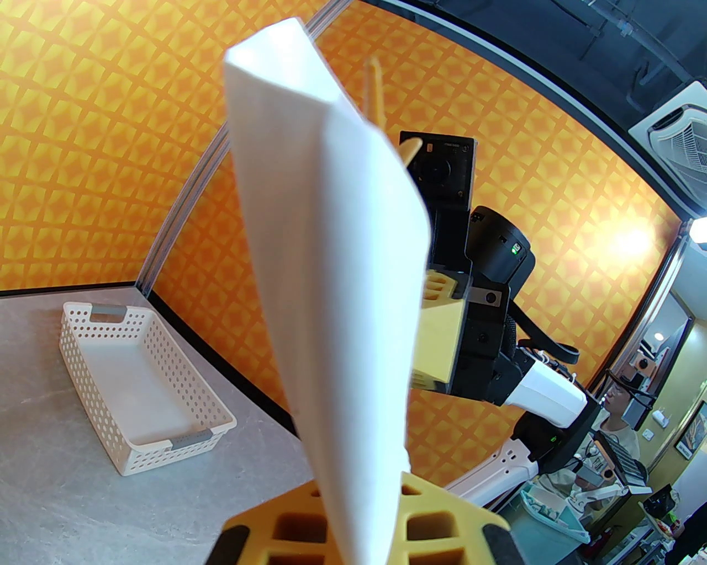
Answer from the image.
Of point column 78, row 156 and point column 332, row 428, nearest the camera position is point column 332, row 428.
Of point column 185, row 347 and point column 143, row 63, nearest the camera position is point column 143, row 63.
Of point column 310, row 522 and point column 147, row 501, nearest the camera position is point column 310, row 522.
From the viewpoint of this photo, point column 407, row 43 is 69.6 cm away.
